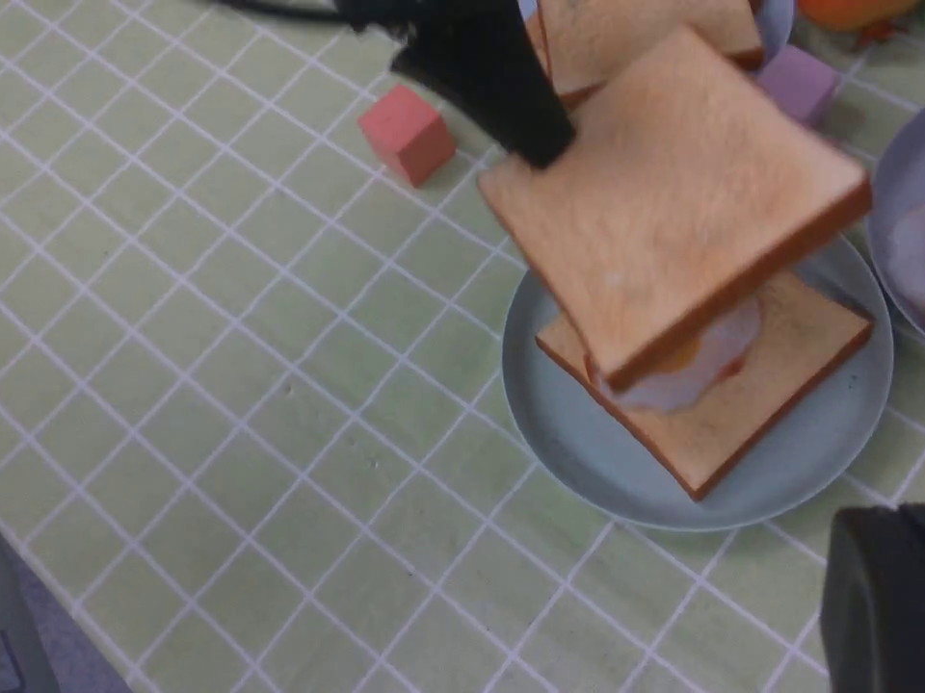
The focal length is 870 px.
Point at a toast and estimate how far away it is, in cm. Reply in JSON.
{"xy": [697, 191], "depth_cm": 35.7}
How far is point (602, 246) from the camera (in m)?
0.363
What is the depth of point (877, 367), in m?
0.415
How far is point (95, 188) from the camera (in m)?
0.580
